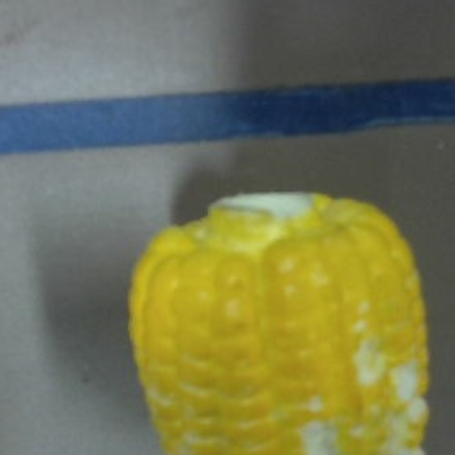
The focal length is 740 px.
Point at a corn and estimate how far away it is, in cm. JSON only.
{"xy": [280, 332], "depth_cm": 11.0}
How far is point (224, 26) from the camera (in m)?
0.150
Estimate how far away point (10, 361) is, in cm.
16.9
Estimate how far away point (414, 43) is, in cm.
15.3
